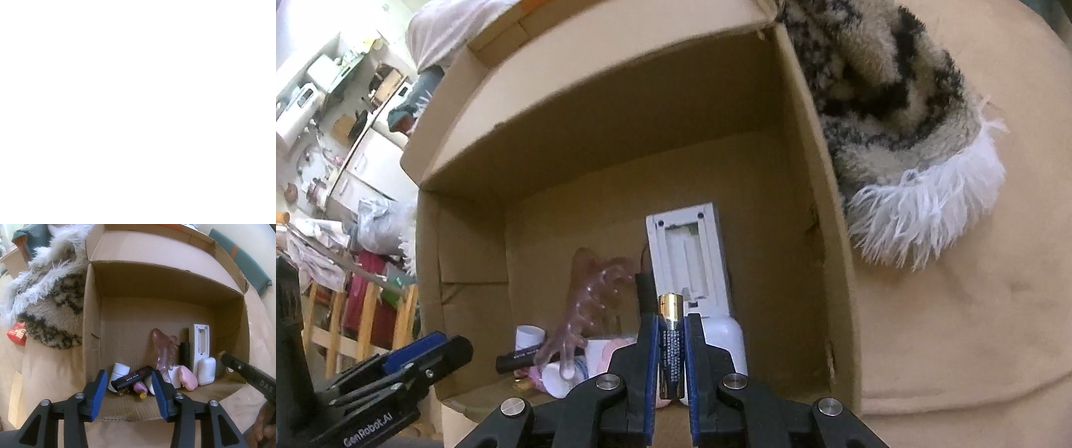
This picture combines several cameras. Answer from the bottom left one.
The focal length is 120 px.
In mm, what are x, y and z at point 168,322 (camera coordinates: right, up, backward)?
(60, 26, -232)

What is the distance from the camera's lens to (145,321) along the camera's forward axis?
223mm

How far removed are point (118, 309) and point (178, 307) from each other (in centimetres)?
12.3

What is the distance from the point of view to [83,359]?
104 millimetres

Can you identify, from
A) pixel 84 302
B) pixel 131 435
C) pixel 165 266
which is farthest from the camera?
pixel 131 435

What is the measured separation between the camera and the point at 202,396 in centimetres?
15.8

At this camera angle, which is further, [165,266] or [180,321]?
[180,321]

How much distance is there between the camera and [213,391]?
16.6cm

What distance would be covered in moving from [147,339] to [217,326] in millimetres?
184

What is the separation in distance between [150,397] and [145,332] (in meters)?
0.113

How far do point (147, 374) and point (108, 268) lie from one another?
0.164 metres

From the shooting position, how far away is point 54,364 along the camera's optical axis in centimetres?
18.8

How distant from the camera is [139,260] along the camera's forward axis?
12.2cm

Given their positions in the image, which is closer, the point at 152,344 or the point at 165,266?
the point at 165,266

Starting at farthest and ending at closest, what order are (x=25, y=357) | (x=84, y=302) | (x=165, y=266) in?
(x=25, y=357), (x=165, y=266), (x=84, y=302)

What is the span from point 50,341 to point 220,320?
14.84 inches

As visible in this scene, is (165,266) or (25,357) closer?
(165,266)

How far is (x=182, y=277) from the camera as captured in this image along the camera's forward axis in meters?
0.149

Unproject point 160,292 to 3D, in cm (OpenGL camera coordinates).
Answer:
(4.0, 7.7, -20.4)

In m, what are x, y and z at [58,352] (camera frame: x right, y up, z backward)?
(-0.157, -0.032, -0.199)

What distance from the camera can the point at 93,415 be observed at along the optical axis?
6.0cm

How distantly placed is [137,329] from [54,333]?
6.28 inches

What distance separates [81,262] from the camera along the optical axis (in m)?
0.152
